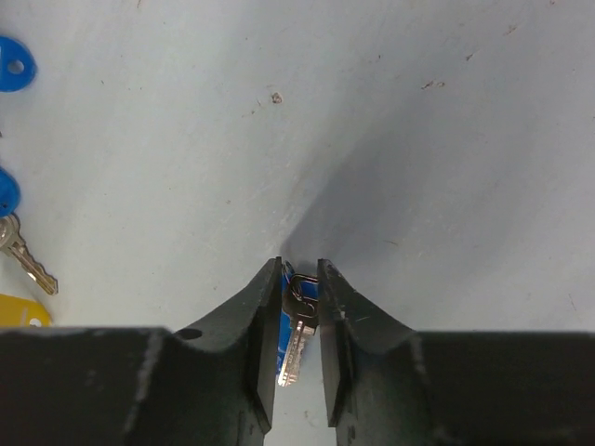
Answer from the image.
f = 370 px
Prompt: i need the depth for point (182, 320)
(Unit: mm) Answer in JSON.
Response: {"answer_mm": 174}

Prompt: Point (553, 137) is less than 300 millimetres from camera, true? Answer in JSON.
Response: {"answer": true}

Prompt: Does point (230, 274) or point (542, 149) sit farther from the camera? Answer in JSON.
Response: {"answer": "point (230, 274)"}

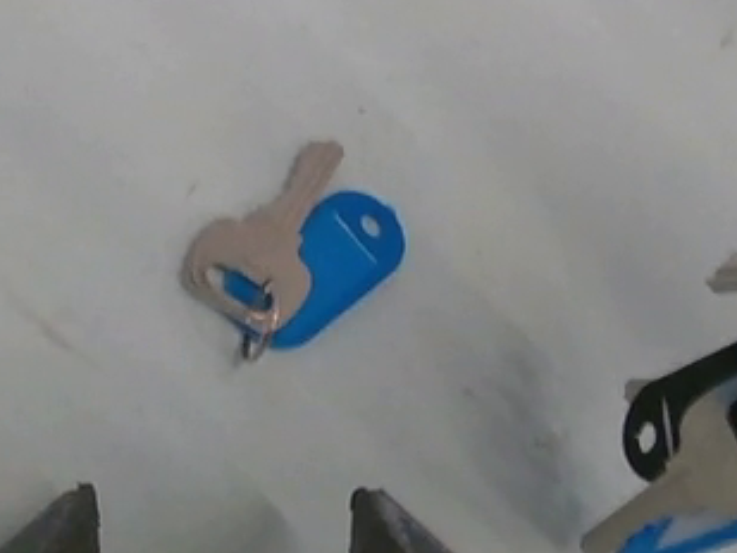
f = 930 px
Prompt: i need the depth for point (559, 148)
(Unit: mm) Answer in JSON.
Response: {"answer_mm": 252}

Prompt: Point (20, 194) is less than 300 millimetres from camera, true? Answer in JSON.
Response: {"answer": true}

Prompt: Does point (301, 547) or point (423, 365) sit farther from the camera? Answer in JSON.
Response: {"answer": "point (423, 365)"}

